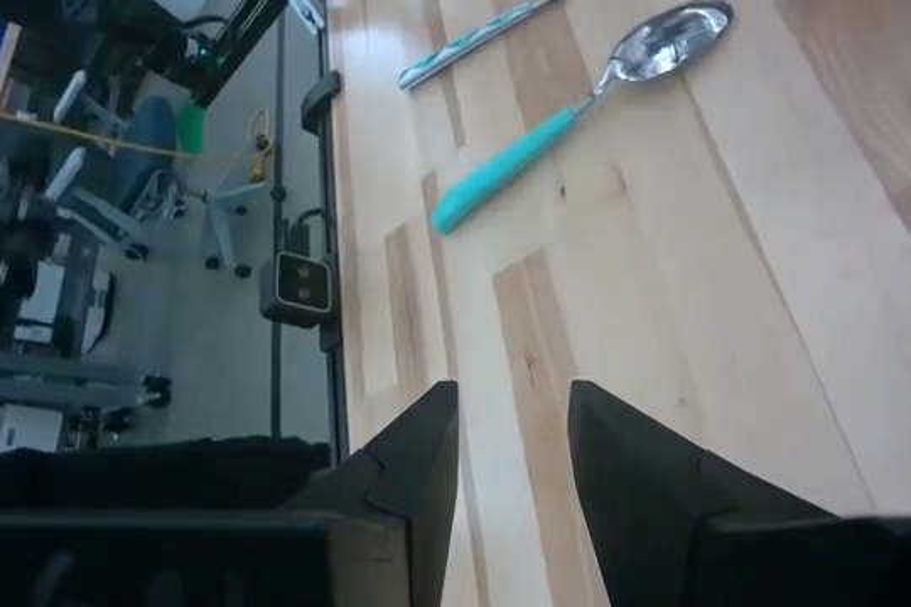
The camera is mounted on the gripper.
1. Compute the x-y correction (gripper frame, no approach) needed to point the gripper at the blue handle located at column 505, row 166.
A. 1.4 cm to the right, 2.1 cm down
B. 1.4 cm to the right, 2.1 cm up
B
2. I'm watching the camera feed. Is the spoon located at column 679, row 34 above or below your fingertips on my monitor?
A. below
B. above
B
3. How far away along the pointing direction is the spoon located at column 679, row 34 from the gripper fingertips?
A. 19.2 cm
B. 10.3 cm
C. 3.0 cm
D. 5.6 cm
A
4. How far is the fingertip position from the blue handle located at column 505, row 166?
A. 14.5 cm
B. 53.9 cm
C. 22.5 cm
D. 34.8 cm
C
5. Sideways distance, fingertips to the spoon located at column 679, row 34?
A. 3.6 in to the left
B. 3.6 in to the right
B
